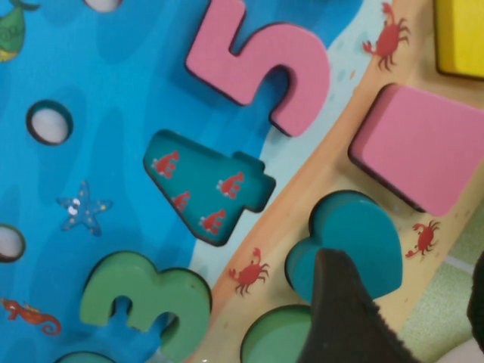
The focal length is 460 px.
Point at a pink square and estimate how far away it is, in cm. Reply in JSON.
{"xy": [420, 148], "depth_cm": 13.0}
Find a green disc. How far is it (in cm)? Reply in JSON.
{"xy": [275, 340], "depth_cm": 14.3}
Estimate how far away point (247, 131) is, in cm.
13.0
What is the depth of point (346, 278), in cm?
9.4
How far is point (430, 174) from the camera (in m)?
0.13
